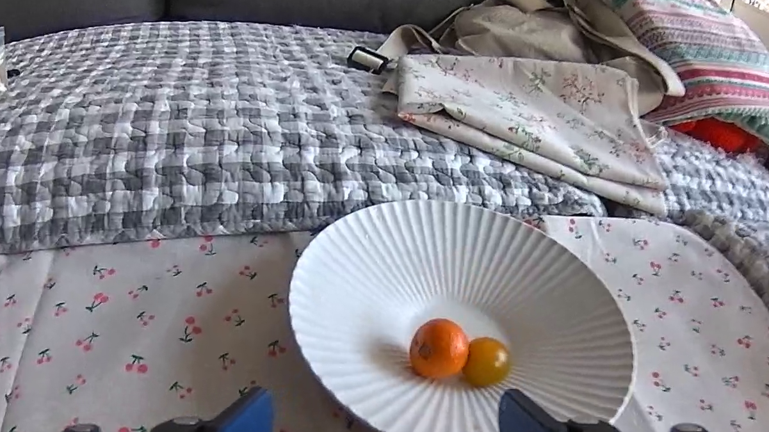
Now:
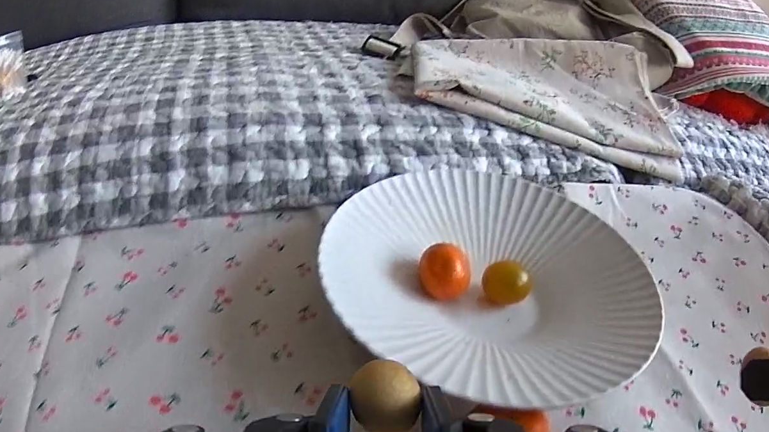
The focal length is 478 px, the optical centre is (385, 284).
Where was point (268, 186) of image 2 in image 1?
[243, 209]
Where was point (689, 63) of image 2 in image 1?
[680, 91]
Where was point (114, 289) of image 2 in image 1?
[85, 311]
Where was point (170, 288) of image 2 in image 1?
[140, 314]
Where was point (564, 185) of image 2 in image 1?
[544, 218]
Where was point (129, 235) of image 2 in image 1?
[101, 254]
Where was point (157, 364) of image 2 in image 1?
[125, 395]
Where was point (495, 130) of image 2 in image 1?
[478, 157]
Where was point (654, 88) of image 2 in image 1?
[642, 114]
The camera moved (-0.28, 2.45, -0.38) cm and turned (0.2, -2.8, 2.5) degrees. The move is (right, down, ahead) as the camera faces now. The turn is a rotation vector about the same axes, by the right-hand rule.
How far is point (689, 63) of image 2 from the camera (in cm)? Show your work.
In image 1: (680, 91)
Lens distortion: too large to triangulate
Depth by eye ≈ 49.0 cm
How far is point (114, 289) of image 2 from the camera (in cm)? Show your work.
In image 1: (85, 311)
Lens distortion: too large to triangulate
Depth by eye ≈ 28.7 cm
